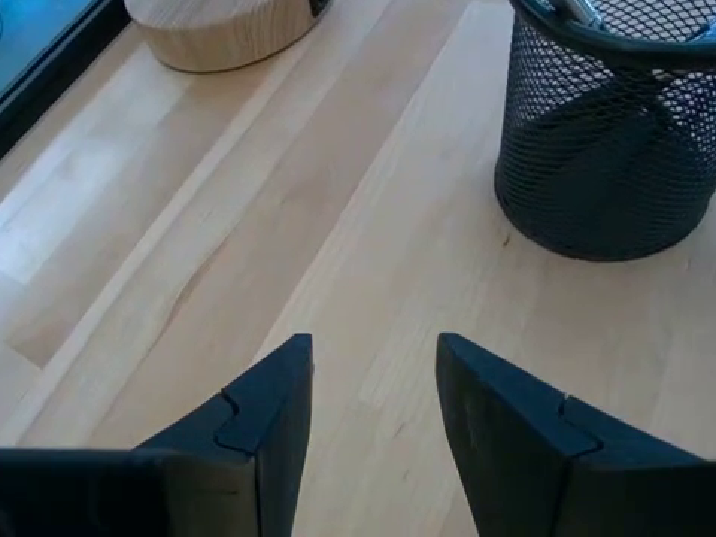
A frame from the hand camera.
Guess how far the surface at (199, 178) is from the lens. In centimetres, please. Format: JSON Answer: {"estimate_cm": 26.8}
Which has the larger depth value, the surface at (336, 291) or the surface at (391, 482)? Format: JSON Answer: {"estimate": "surface at (336, 291)"}
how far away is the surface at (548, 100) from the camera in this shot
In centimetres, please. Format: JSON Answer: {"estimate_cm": 16.1}
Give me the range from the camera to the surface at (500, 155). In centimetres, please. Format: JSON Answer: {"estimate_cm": 22.0}
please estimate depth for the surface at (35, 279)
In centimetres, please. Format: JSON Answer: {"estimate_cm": 25.3}
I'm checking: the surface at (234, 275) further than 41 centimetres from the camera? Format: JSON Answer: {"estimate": false}
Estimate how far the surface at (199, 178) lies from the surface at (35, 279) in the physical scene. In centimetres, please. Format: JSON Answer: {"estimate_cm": 10.7}
